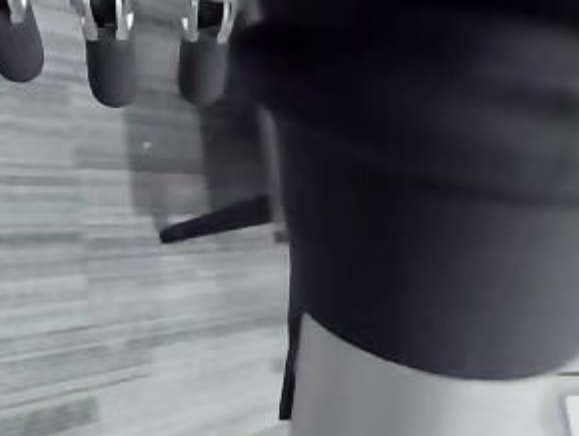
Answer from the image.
viewer distance to the spot at pixel (404,353)	68 mm.
viewer distance to the spot at pixel (36,407)	665 mm.
viewer distance to the spot at pixel (480,379)	67 mm.
viewer distance to the spot at pixel (566,329)	66 mm.
